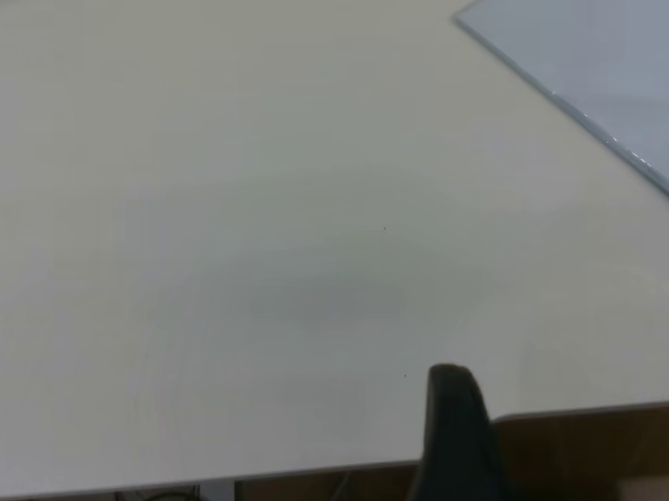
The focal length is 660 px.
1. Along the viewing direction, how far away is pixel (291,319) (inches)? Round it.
Roughly 20in from the viewpoint.
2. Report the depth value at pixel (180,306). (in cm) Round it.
The camera is 50cm from pixel (180,306).
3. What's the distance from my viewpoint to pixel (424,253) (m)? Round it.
It's about 0.52m away.
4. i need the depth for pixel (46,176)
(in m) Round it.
I'd estimate 0.55m.
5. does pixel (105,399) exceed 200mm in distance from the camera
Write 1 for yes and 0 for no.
1
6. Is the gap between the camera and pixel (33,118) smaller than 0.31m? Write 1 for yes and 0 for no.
0
